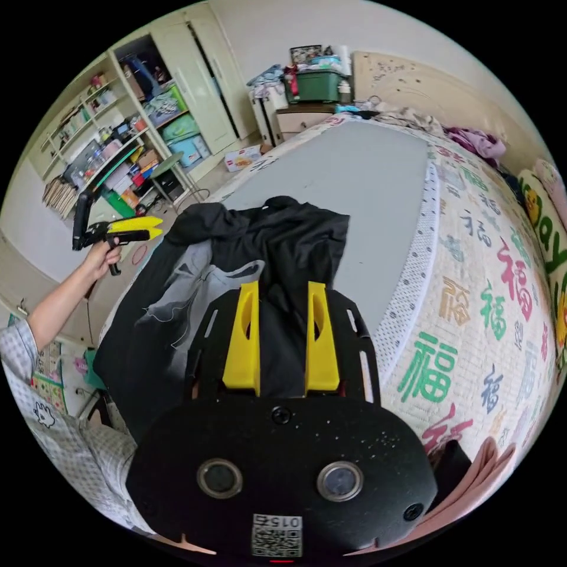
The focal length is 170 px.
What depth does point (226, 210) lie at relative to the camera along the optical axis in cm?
33.9

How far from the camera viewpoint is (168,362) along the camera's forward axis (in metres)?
0.237

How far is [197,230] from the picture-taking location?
0.332 metres

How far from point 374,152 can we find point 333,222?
16.72 inches

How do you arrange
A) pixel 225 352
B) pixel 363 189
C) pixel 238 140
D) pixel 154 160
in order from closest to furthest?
pixel 225 352, pixel 363 189, pixel 154 160, pixel 238 140

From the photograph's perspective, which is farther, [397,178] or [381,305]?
[397,178]

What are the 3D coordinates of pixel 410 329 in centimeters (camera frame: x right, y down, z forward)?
(18.9, 6.3, 19.4)

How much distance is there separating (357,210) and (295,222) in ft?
0.433

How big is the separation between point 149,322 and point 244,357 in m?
0.340

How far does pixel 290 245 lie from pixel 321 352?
0.222 m

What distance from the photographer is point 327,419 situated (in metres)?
0.042

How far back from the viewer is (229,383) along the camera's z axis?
0.058 meters

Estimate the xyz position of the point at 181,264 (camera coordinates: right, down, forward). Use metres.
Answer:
(-0.218, -0.048, 0.323)

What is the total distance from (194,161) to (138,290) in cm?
209.1

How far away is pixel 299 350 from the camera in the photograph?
0.208 m

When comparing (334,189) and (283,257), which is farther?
(334,189)

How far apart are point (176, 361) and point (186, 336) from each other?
0.049 m

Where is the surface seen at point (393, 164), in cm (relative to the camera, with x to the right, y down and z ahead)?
(34.3, -37.1, 35.3)

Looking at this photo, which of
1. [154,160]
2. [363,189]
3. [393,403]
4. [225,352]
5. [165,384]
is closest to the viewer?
[225,352]

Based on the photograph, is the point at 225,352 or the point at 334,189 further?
the point at 334,189

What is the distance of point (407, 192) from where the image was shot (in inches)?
11.58

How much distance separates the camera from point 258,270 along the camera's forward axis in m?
0.271

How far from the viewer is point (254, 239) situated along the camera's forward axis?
0.299 meters
